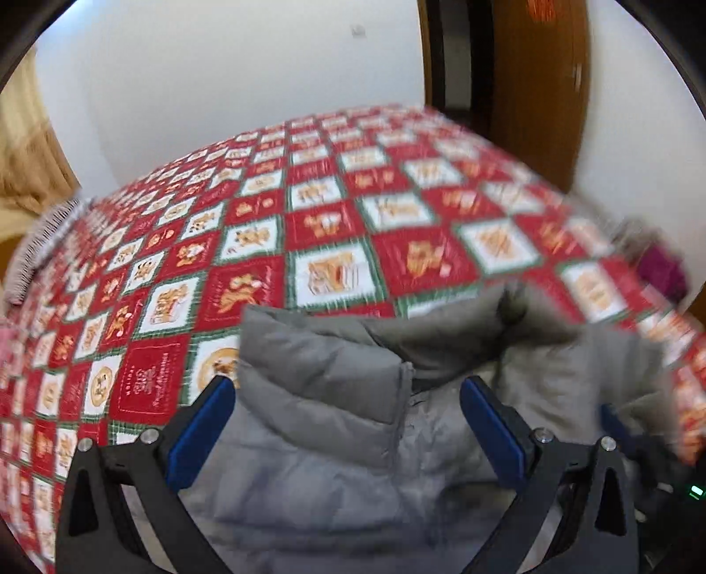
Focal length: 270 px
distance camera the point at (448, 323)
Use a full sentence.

In this image, the depth of the point at (448, 323) is roughly 15.6 cm.

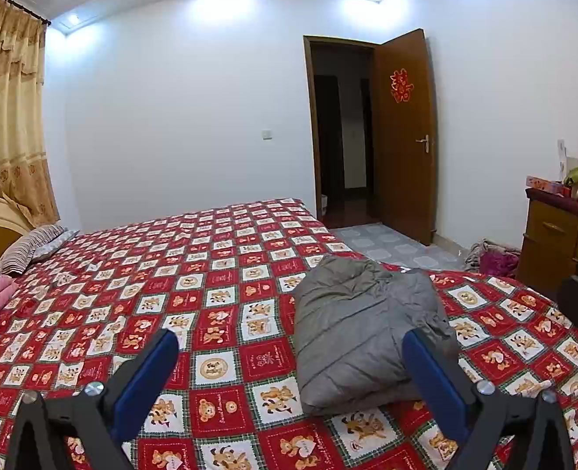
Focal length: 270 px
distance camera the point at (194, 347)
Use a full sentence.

In this image, the depth of the point at (194, 347) is roughly 45.0 cm.

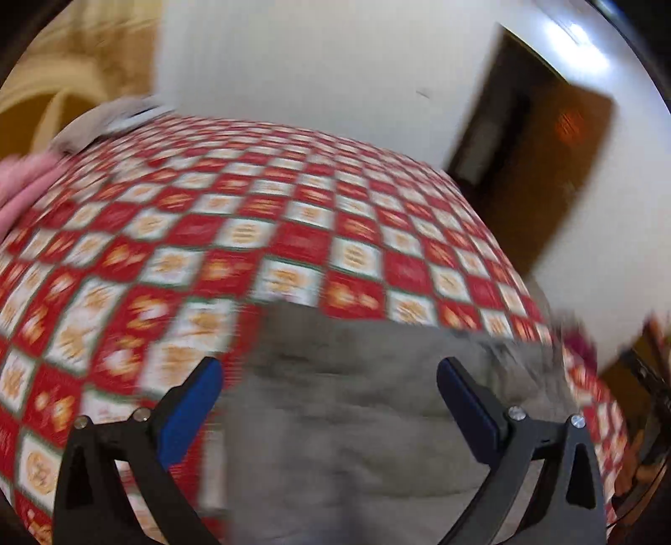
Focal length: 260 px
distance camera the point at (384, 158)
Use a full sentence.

In this image, the depth of the point at (384, 158) is roughly 98.7 cm.

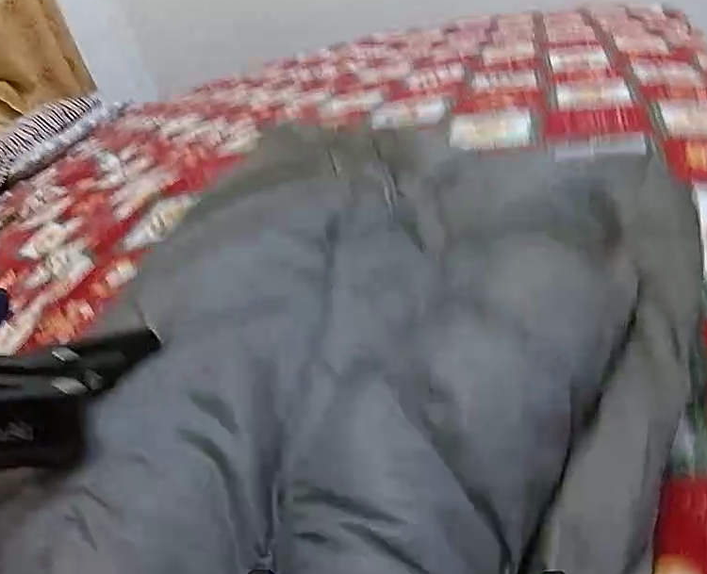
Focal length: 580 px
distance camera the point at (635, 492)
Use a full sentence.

In this image, the depth of the point at (635, 492) is roughly 12.9 cm.

